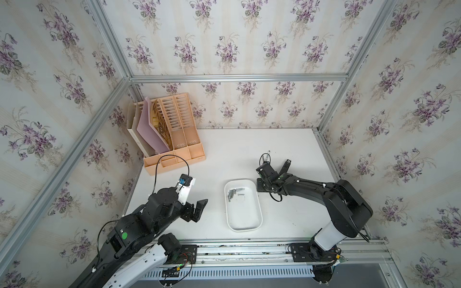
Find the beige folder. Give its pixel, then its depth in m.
(134, 110), 0.886 m
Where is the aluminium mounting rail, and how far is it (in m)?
(228, 254), 0.758 m
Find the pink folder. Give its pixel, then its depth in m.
(143, 126), 0.839 m
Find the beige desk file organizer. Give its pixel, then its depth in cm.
(174, 116), 111.2 cm
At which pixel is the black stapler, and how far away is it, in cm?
(287, 163), 101.2 cm
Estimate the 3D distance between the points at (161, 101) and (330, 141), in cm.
111.0
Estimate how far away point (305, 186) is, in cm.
56.9
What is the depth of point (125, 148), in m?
0.961
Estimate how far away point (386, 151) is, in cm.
79.2
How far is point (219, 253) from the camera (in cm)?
75.9
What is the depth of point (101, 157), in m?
0.785
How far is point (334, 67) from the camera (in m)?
0.953
